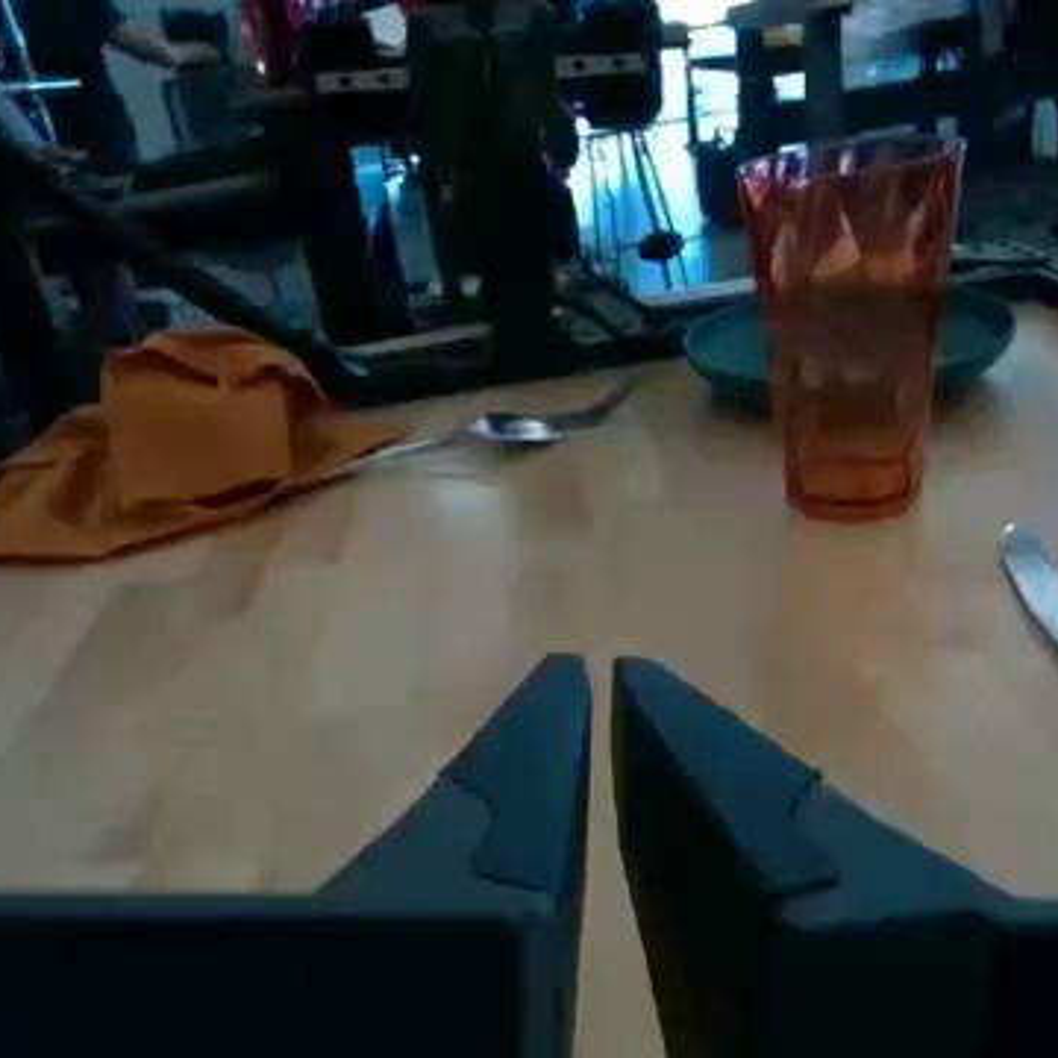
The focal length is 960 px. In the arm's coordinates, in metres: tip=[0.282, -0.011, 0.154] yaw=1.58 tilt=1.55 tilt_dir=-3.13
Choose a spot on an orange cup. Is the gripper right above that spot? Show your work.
Orange cup: at (853, 318)
Spot straight below the gripper: below the picture
Offset right in the picture ≈ 0.139 m
Offset up in the picture ≈ 0.324 m
Picture right, in the arm's axes = (cos(yaw), sin(yaw)) = (cos(1.58), sin(1.58)) = (-0.009, 1.000)
Picture up, in the arm's axes = (-sin(yaw), cos(yaw)) = (-1.000, -0.009)
Move = offset right * picture right + offset up * picture up = 0.139 * (-0.009, 1.000) + 0.324 * (-1.000, -0.009) = (-0.325, 0.136) m
Goal = tip + move = (0.282, -0.011) + (-0.325, 0.136) = (-0.043, 0.125) m
Distance to move = sqrt((-0.325)^2 + 0.136^2) = 0.352 m
Lined up (within 0.02 m)? 0.352 >= 0.02, so no
